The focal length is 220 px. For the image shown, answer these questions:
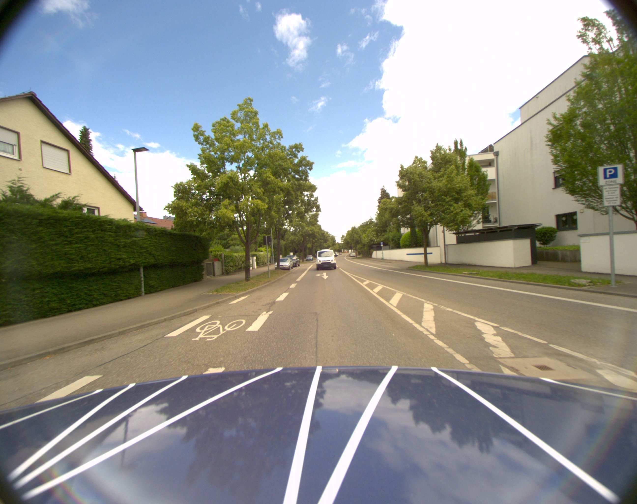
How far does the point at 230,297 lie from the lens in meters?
8.99

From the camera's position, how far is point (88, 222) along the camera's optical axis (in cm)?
666

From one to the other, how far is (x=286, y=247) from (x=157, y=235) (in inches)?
1452

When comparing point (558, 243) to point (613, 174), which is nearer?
point (613, 174)

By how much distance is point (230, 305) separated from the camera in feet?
26.1

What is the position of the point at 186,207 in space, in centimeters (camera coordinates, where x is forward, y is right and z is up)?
(1014, -604, 213)

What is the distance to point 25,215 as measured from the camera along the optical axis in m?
5.41

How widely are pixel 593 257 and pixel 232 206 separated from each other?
1636 centimetres

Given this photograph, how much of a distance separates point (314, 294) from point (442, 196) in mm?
11680

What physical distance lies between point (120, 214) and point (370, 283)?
16.5m

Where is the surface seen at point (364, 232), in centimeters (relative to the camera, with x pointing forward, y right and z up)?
(6433, 1298, 625)

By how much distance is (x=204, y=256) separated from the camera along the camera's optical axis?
1412 cm

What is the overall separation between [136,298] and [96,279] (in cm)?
179

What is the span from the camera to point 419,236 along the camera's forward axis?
98.8 ft

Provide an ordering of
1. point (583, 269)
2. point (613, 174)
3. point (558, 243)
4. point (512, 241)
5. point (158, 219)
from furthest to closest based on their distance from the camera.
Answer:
point (158, 219)
point (558, 243)
point (512, 241)
point (583, 269)
point (613, 174)

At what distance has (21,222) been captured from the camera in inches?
211

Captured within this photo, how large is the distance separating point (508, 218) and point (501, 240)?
23.8 ft

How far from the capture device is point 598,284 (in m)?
7.26

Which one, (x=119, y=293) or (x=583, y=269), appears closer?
(x=119, y=293)

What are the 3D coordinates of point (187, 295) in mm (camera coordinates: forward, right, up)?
(10000, -5917, -1816)

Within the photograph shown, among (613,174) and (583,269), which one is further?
(583,269)

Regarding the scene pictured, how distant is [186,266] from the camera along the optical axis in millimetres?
12448

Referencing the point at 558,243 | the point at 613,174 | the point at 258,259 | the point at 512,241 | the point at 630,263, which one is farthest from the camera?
the point at 258,259
